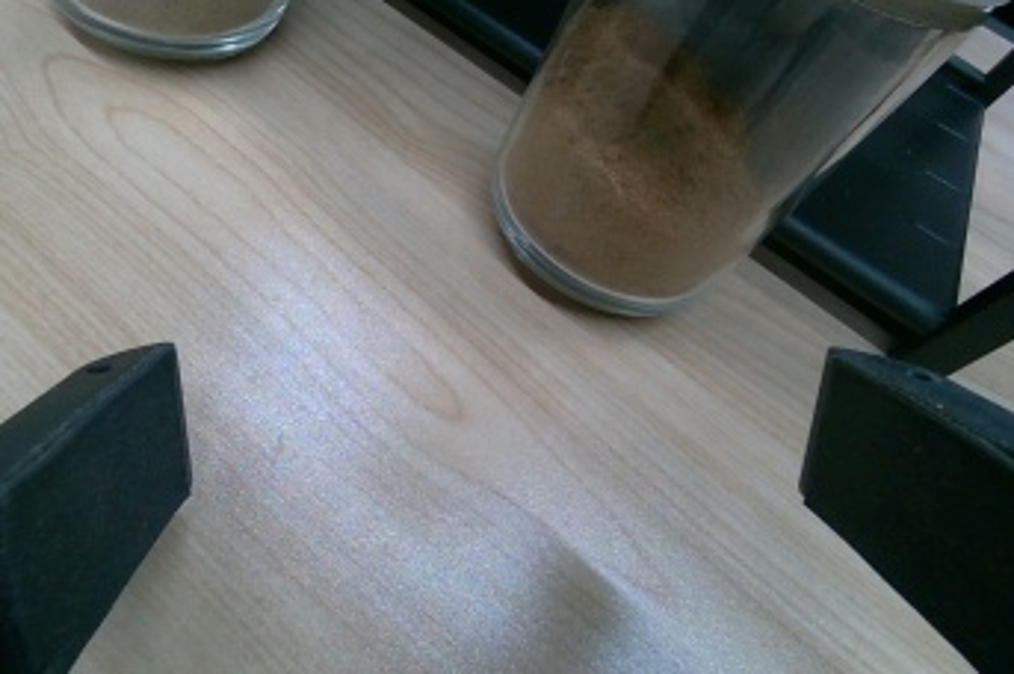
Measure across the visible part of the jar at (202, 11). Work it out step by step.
True span ≈ 4.9 cm
Edge pixels: (66, 11), (282, 11)
Span in the image = 282 - 66 = 216 px
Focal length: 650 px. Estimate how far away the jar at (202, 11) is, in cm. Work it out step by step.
Depth = focal length · true span / span in the image = 650 · 4.9 / 216 = 14.7 cm
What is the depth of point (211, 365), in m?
0.115
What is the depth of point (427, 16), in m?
0.206
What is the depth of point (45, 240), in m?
0.120
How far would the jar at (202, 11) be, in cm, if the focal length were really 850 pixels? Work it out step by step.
Depth = focal length · true span / span in the image = 850 · 4.9 / 216 = 19.3 cm
